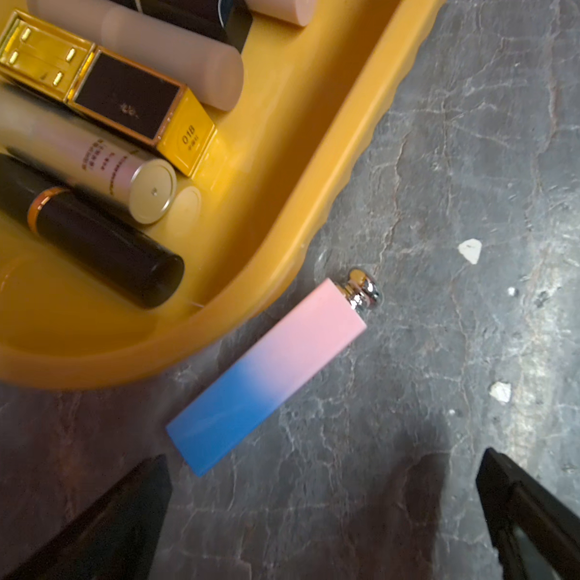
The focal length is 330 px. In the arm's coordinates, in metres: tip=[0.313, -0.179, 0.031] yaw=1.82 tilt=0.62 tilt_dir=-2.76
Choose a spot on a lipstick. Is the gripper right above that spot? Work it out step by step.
Lipstick: at (266, 374)
Going straight down, the gripper lands at: (330, 446)
Offset right in the image ~ -0.018 m
Offset up in the image ~ 0.025 m
Image right, in the arm's axes = (cos(yaw), sin(yaw)) = (cos(1.82), sin(1.82)) = (-0.247, 0.969)
Image up, in the arm's axes = (-sin(yaw), cos(yaw)) = (-0.969, -0.247)
Move = offset right * image right + offset up * image up = -0.018 * (-0.247, 0.969) + 0.025 * (-0.969, -0.247) = (-0.020, -0.024) m
New position = tip + move = (0.313, -0.179) + (-0.020, -0.024) = (0.293, -0.203) m
Length of the move = sqrt((-0.020)**2 + (-0.024)**2) = 0.031 m
Lined up (within 0.02 m)? 0.031 >= 0.02, so no
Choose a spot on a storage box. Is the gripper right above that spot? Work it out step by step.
Storage box: at (340, 151)
Going straight down, the gripper lands at: (330, 446)
Offset right in the image ~ 0.007 m
Offset up in the image ~ 0.067 m
Image right, in the arm's axes = (cos(yaw), sin(yaw)) = (cos(1.82), sin(1.82)) = (-0.247, 0.969)
Image up, in the arm's axes = (-sin(yaw), cos(yaw)) = (-0.969, -0.247)
Move = offset right * image right + offset up * image up = 0.007 * (-0.247, 0.969) + 0.067 * (-0.969, -0.247) = (-0.067, -0.010) m
New position = tip + move = (0.313, -0.179) + (-0.067, -0.010) = (0.246, -0.189) m
Length of the move = sqrt((-0.067)**2 + (-0.010)**2) = 0.068 m
Lined up (within 0.02 m)? 0.068 >= 0.02, so no
